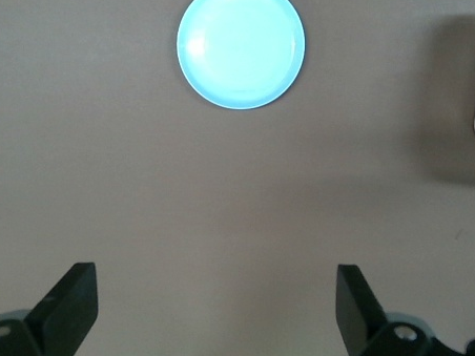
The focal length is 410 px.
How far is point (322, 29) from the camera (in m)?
0.604
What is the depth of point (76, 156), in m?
0.632
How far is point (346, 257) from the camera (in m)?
0.650
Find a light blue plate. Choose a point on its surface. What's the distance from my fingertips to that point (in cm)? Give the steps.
Where the fingertips would meet: at (216, 287), depth ≈ 16.4 cm
Light blue plate: at (240, 32), depth ≈ 60.1 cm
Forward = object depth - fingertip depth = 60.1 - 16.4 = 43.7 cm
Right of the fingertips ≈ 0.8 cm
Down from the fingertips ≈ -21.2 cm
Total distance = √(forward² + right² + down²) = √(43.7² + 0.8² + (-21.2)²) = 48.6 cm
